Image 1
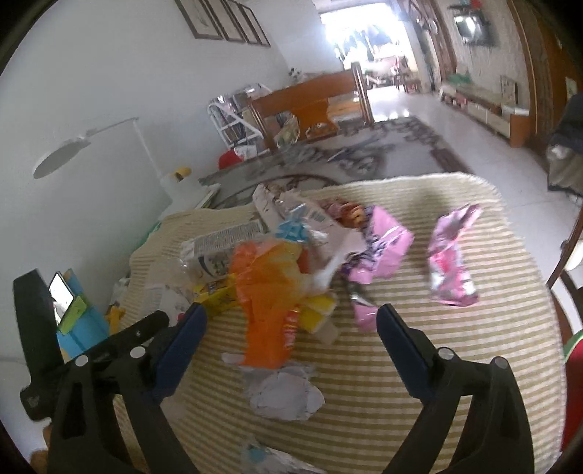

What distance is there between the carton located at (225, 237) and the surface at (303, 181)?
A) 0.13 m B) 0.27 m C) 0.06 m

B

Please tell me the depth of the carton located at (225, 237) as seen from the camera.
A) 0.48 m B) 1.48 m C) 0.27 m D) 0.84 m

C

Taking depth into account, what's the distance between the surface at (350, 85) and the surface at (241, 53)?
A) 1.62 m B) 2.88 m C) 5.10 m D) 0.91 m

A

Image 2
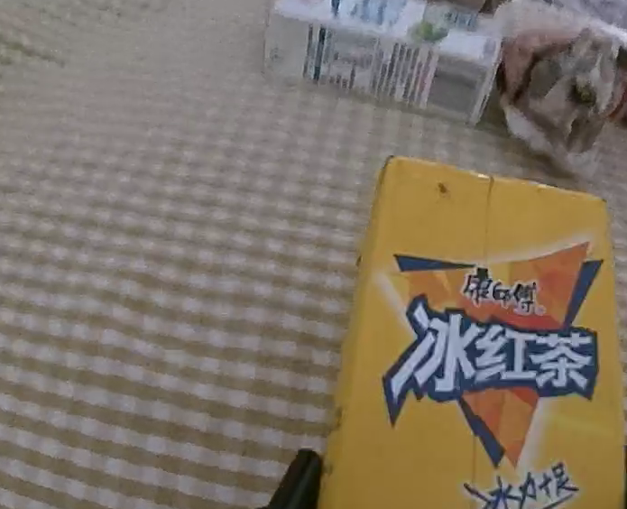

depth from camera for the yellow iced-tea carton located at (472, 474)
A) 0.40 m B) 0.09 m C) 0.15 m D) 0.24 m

B

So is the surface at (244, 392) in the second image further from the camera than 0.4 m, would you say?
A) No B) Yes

A

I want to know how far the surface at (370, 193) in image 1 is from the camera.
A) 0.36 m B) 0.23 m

A

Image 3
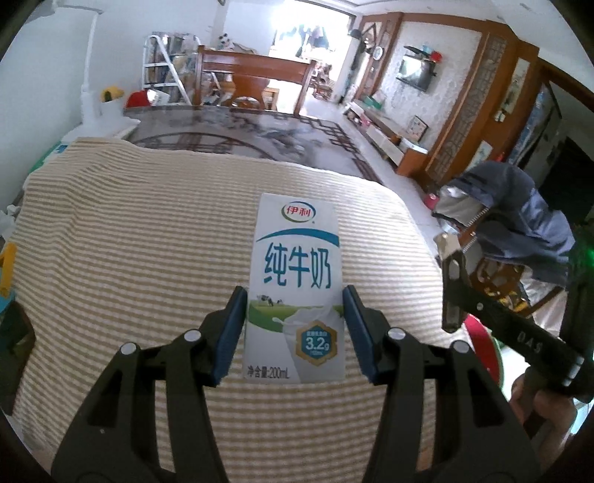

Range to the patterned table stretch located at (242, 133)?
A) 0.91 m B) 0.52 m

B

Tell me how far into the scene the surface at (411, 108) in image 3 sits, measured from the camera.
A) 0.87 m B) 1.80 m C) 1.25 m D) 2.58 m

D

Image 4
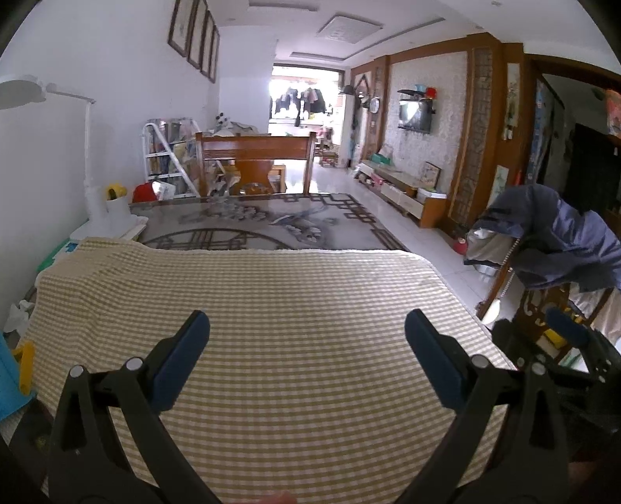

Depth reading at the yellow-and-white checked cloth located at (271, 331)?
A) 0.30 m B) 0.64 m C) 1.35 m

A

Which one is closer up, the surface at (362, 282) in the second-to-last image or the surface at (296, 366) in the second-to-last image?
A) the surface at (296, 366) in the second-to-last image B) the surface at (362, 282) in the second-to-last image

A

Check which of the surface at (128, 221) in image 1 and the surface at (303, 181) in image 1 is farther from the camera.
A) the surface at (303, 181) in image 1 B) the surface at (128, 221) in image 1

B

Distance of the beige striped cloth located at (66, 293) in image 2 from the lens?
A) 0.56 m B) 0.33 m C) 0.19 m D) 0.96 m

C

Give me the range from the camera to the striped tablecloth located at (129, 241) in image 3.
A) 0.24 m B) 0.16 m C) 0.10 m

A

